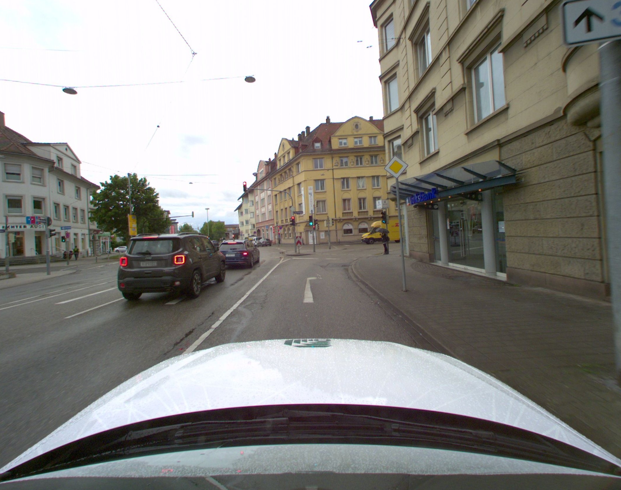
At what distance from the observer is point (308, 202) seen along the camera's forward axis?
42745mm

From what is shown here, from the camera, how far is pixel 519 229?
6.98m

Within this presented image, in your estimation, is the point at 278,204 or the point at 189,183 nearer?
the point at 189,183

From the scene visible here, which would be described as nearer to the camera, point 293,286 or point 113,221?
point 293,286

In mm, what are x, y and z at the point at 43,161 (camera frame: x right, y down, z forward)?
(-28911, -8916, 29785)

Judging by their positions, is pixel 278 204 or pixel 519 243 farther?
pixel 278 204

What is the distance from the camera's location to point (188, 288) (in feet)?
22.7

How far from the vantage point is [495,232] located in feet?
27.5

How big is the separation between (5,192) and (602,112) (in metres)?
41.4

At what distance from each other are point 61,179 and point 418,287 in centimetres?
4559

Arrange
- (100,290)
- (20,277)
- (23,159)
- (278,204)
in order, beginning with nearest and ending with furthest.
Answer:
(100,290) → (20,277) → (23,159) → (278,204)

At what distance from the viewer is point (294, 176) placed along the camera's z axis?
152 ft

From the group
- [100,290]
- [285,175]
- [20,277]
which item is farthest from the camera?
[285,175]

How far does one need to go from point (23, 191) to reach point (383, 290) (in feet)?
125

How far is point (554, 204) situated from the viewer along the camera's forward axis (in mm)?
5831

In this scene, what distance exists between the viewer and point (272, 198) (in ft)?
190

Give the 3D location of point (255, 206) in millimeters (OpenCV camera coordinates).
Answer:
(-13908, -9702, 71136)

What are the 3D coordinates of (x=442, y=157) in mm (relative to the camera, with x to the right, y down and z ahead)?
(4899, -3209, 10530)

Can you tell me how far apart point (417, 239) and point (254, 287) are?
28.1ft

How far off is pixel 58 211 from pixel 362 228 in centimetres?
4329

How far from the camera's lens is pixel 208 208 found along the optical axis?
241 ft

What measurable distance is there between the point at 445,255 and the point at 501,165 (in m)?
5.19

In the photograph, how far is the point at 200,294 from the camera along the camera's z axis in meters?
7.35
